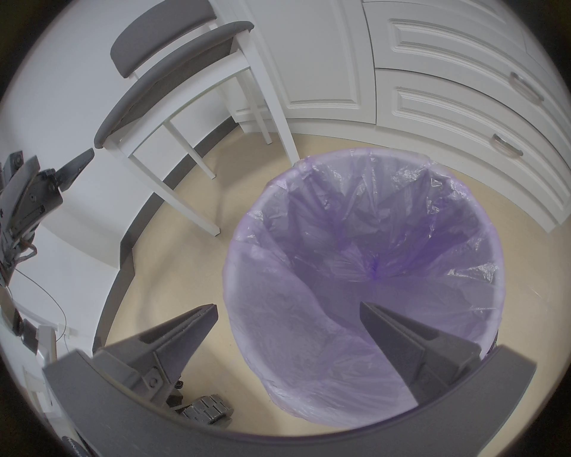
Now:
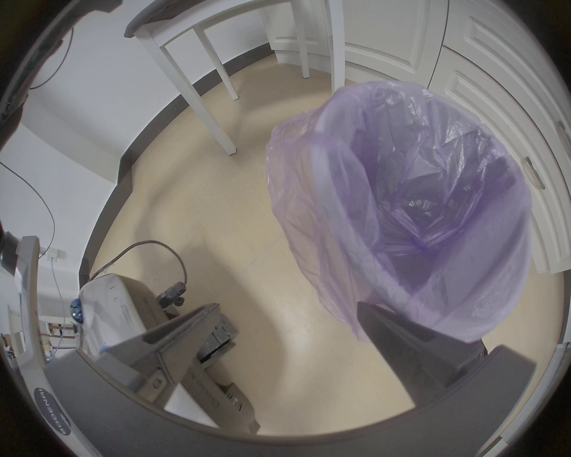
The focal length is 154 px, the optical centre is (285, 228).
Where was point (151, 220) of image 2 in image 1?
[154, 302]
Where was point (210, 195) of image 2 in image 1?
[203, 277]
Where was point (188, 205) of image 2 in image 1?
[185, 287]
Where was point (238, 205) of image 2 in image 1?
hidden
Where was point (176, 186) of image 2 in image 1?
[172, 269]
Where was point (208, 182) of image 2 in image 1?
[200, 264]
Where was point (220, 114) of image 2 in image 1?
[202, 194]
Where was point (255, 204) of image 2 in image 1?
hidden
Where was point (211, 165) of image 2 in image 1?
[200, 247]
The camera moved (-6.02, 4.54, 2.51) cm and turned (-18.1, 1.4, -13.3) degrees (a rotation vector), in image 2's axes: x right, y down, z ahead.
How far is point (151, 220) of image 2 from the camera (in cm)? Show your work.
Match in image 1: (154, 302)
Lens distortion: too large to triangulate
Estimated depth: about 46.9 cm
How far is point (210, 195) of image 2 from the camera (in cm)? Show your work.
Match in image 1: (203, 277)
Lens distortion: too large to triangulate
Estimated depth: about 42.1 cm
